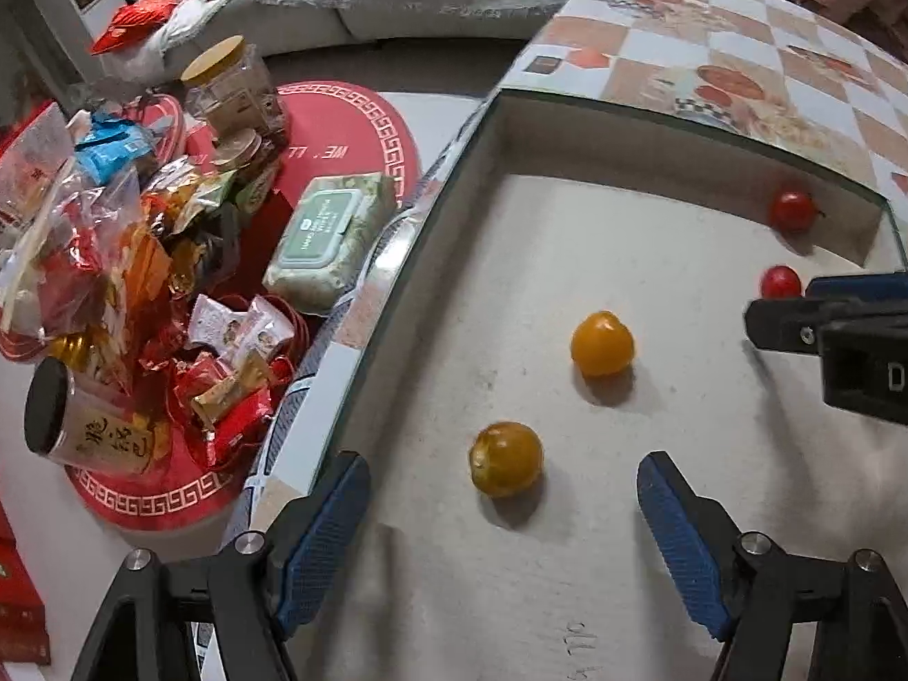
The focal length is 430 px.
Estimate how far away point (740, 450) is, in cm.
13.3
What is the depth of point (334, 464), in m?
0.104
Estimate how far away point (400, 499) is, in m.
0.136
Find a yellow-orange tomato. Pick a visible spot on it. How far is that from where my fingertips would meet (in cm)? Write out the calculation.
Where the fingertips would meet: pixel (502, 453), depth ≈ 13.1 cm
Yellow-orange tomato: pixel (504, 455), depth ≈ 12.1 cm
Forward = object depth − fingertip depth = 12.1 − 13.1 = -1.0 cm
Right of the fingertips ≈ 0.1 cm
Down from the fingertips ≈ -0.2 cm
Distance = √(forward² + right² + down²) = √((-1.0)² + 0.1² + (-0.2)²) = 1.0 cm
